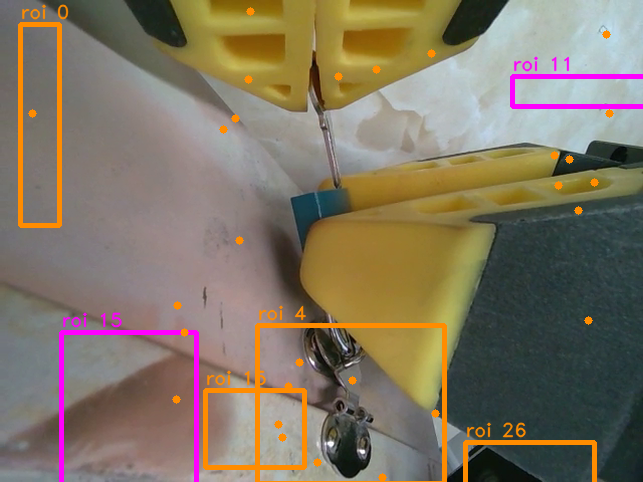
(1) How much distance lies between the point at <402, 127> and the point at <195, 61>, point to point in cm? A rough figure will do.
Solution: 15 cm.
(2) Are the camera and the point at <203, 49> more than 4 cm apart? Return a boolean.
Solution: True
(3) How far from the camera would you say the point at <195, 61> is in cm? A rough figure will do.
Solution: 7 cm.
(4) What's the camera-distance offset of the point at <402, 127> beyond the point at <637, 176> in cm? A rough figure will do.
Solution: 14 cm.
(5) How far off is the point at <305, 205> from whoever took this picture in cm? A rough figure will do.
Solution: 9 cm.
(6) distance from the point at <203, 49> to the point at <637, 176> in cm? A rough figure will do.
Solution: 8 cm.
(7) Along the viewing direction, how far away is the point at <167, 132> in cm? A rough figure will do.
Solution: 8 cm.
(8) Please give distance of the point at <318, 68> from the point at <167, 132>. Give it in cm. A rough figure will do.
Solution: 3 cm.
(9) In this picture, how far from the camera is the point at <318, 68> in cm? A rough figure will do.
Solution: 7 cm.
